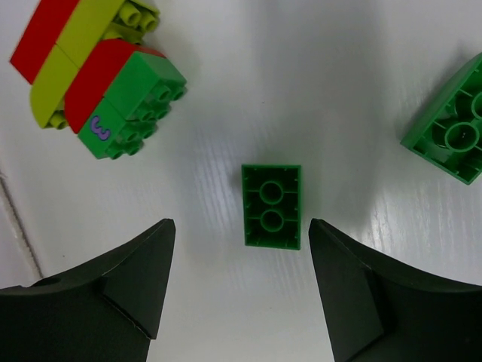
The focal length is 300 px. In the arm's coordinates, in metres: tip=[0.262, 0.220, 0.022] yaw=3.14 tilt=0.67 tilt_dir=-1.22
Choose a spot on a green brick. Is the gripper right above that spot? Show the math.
Green brick: pixel (272, 186)
Spot straight below the gripper: (249, 216)
Gap right in the image ≈ 0.011 m
Gap up in the image ≈ 0.016 m
Image right, in the arm's axes = (cos(yaw), sin(yaw)) = (cos(3.14), sin(3.14)) = (-1.000, 0.002)
Image up, in the arm's axes = (-sin(yaw), cos(yaw)) = (-0.002, -1.000)
Move = gap right × image right + gap up × image up = 0.011 × (-1.000, 0.002) + 0.016 × (-0.002, -1.000) = (-0.011, -0.016) m
New position = tip + move = (0.262, 0.220) + (-0.011, -0.016) = (0.251, 0.204) m
Length of the move = √((-0.011)² + (-0.016)²) = 0.019 m
Lined up (within 0.02 m)? 0.019 < 0.02, so yes
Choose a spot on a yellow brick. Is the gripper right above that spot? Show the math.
Yellow brick: pixel (54, 79)
Spot straight below the gripper: (249, 216)
Gap right in the image ≈ -0.111 m
Gap up in the image ≈ 0.075 m
Image right, in the arm's axes = (cos(yaw), sin(yaw)) = (cos(3.14), sin(3.14)) = (-1.000, 0.002)
Image up, in the arm's axes = (-sin(yaw), cos(yaw)) = (-0.002, -1.000)
Move = gap right × image right + gap up × image up = -0.111 × (-1.000, 0.002) + 0.075 × (-0.002, -1.000) = (0.111, -0.075) m
New position = tip + move = (0.262, 0.220) + (0.111, -0.075) = (0.373, 0.145) m
Length of the move = √(0.111² + (-0.075)²) = 0.134 m
Lined up (within 0.02 m)? 0.134 ≥ 0.02, so no
